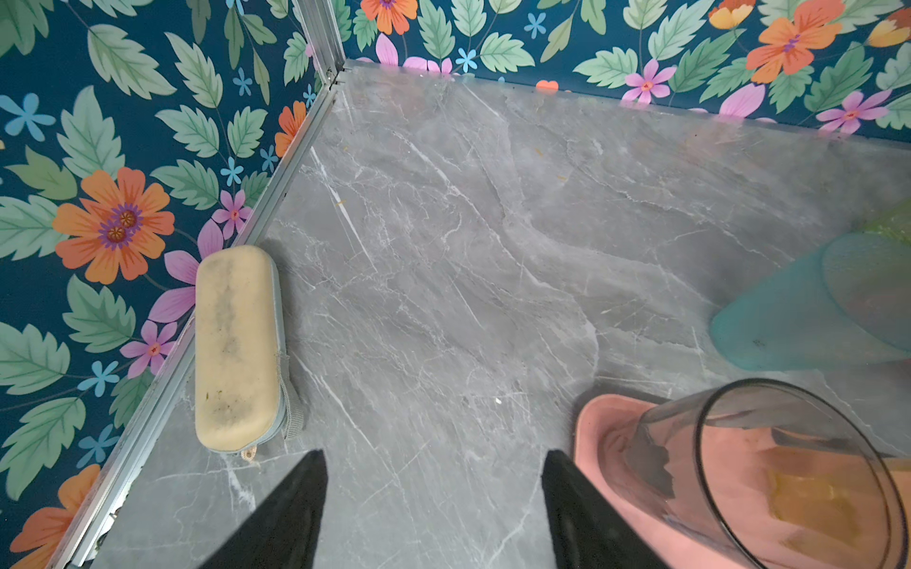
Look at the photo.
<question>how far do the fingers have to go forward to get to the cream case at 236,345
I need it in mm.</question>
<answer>169 mm</answer>
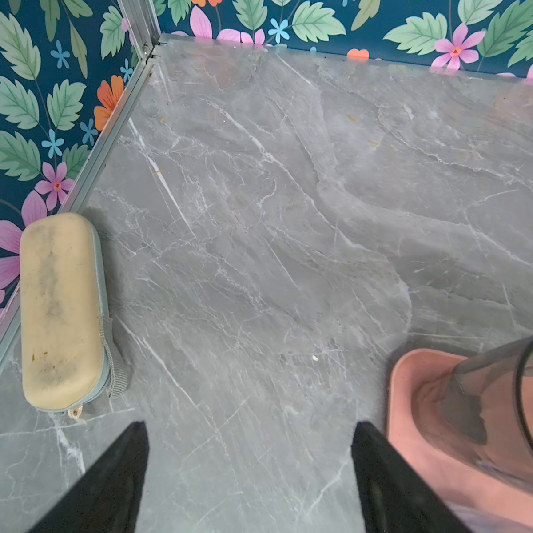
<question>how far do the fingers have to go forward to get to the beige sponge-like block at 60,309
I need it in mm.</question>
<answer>165 mm</answer>
